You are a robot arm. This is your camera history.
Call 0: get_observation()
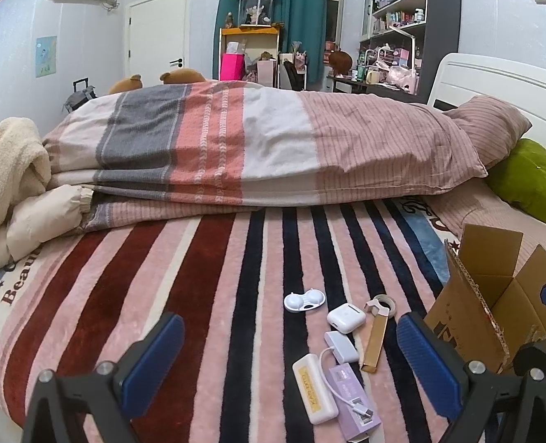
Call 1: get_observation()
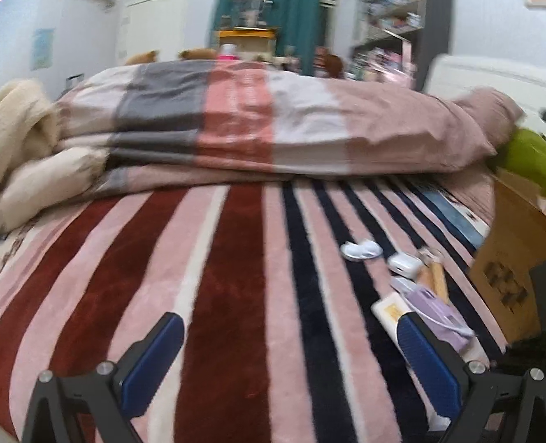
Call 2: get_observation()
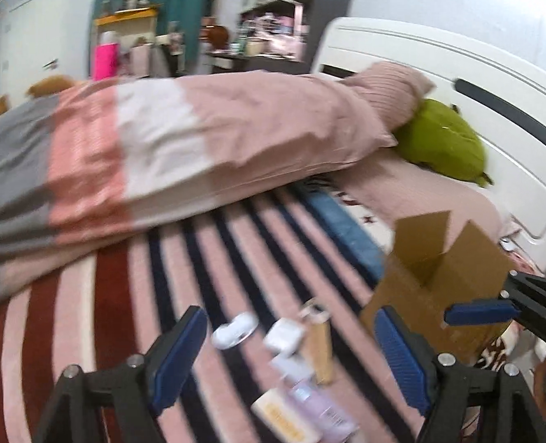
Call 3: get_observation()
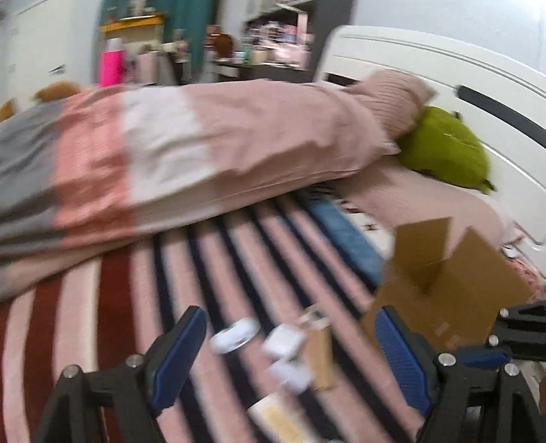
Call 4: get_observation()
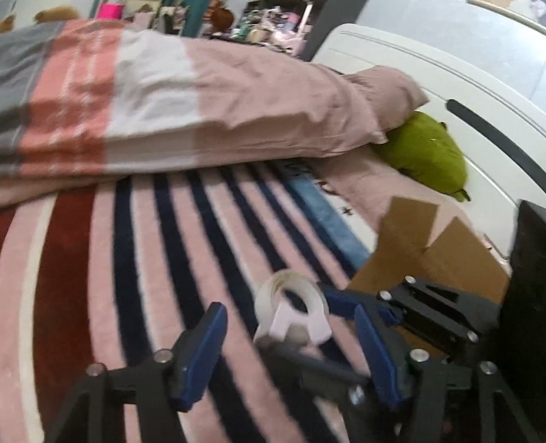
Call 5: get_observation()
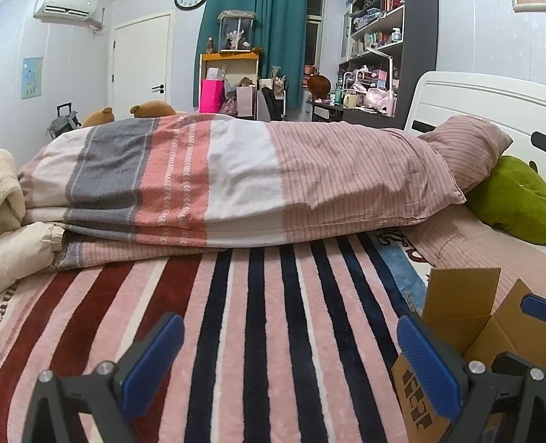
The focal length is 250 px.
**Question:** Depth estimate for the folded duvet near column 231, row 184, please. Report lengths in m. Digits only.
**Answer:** 0.524

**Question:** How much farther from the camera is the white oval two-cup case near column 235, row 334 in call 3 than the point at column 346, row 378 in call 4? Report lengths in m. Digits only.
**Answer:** 0.214

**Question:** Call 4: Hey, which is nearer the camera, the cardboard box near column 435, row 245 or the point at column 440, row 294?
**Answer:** point at column 440, row 294

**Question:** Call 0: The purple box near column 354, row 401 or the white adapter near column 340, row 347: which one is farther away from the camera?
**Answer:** white adapter

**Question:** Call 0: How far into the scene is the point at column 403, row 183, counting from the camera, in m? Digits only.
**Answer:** 0.527

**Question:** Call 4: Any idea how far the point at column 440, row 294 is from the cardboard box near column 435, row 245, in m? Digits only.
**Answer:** 0.233

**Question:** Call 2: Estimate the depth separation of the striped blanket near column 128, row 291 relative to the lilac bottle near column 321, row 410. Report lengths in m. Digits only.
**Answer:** 0.129

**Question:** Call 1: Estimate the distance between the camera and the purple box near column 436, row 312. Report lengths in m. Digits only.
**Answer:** 0.201

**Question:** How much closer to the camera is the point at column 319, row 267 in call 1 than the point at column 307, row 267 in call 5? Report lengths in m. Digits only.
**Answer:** 0.202

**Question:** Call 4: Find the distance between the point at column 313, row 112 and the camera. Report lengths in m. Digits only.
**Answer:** 0.504

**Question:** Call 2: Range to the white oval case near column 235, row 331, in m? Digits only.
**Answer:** 0.304

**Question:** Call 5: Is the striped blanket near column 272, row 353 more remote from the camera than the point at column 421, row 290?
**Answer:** nope

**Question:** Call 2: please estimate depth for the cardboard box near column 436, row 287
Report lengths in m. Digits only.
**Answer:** 0.344

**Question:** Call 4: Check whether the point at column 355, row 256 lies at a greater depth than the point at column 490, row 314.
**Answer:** yep

